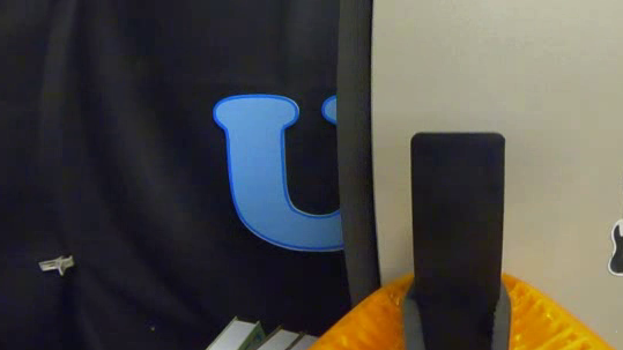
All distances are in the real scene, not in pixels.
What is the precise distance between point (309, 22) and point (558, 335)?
602 millimetres

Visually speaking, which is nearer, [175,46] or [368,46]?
[368,46]

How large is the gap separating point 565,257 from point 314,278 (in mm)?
592

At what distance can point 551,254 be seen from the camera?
131 mm

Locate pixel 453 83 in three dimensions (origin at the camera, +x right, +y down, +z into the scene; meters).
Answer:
(0.052, -0.039, 0.130)

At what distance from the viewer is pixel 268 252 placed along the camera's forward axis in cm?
69.7

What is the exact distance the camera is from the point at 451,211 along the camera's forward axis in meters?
0.110

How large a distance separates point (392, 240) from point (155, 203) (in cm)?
68.1

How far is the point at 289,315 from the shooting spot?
72.4 cm

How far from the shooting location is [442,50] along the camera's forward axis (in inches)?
5.10

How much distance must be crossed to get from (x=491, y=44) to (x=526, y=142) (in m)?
0.046

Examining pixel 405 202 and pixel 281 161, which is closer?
pixel 405 202

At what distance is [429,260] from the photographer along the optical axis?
11.5 cm

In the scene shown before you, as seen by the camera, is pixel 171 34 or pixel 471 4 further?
pixel 171 34

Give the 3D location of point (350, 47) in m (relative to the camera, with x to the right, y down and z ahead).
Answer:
(0.014, -0.059, 0.146)

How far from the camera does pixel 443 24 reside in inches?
5.01

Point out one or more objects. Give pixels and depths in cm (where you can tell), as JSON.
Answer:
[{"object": "black cloth wall", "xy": [93, 148]}, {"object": "beige cabinet door", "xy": [613, 67], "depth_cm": 10.5}, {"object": "flat black handle", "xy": [458, 206], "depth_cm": 10.9}]

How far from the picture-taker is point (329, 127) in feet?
1.985
